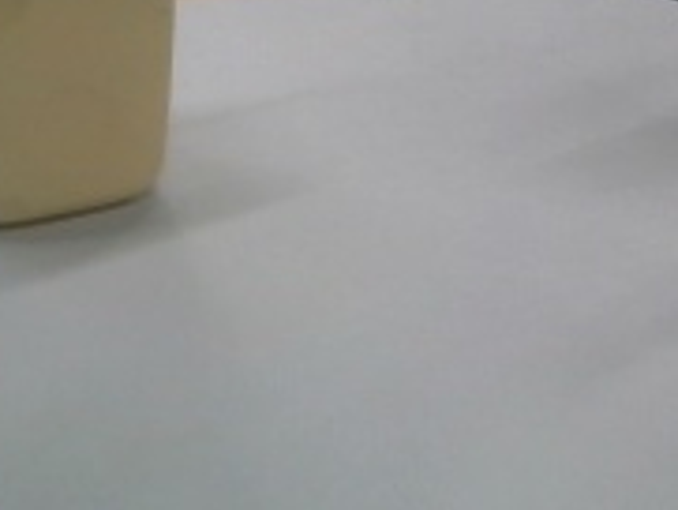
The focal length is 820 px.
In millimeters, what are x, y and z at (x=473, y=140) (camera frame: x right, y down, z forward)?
(64, -55, 394)

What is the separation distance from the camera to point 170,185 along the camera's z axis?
1.057ft

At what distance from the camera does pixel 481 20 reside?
539 mm

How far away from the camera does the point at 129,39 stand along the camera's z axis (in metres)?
0.26

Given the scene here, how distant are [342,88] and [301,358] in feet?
0.67

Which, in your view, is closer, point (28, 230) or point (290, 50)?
point (28, 230)

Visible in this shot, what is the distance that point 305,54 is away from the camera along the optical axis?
0.45 metres

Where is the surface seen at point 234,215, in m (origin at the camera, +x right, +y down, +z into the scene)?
(-0.041, -0.015, 0.311)

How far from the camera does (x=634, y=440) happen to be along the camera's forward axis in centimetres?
25.1

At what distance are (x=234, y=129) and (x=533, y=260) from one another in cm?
14.4

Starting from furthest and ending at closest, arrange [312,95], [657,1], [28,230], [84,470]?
[657,1]
[312,95]
[28,230]
[84,470]

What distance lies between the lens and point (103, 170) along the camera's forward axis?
0.28 m

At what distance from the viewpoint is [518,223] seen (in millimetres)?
339

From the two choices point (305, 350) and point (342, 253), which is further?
point (342, 253)

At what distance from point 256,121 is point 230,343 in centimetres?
15.1

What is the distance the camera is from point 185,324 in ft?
0.85

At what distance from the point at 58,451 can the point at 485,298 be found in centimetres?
15.4
